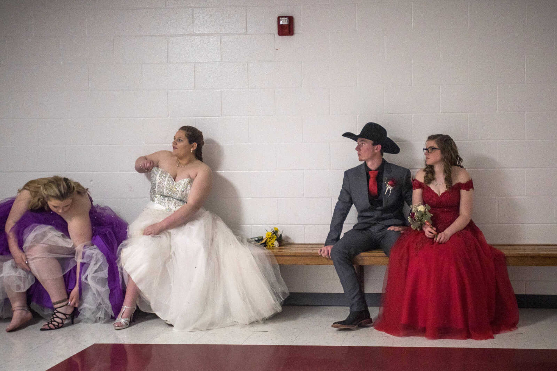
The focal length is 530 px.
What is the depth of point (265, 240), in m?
4.117
